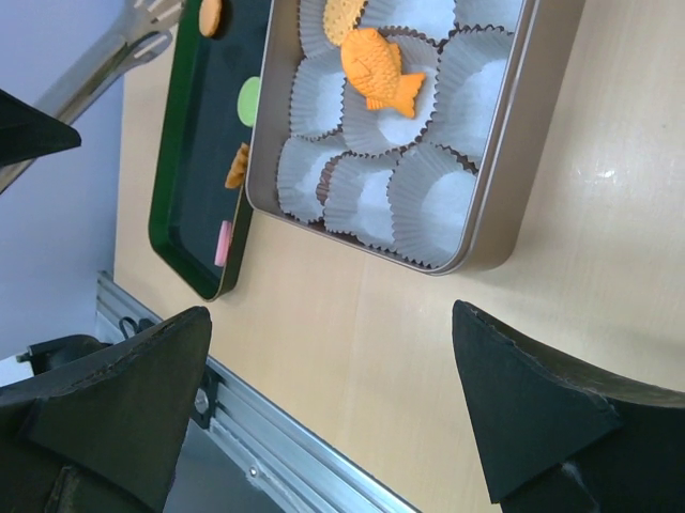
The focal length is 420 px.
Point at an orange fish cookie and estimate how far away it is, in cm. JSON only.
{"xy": [371, 59], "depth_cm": 25.5}
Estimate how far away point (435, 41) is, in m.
0.244
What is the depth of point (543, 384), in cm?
8.1
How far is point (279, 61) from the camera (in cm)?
30.5
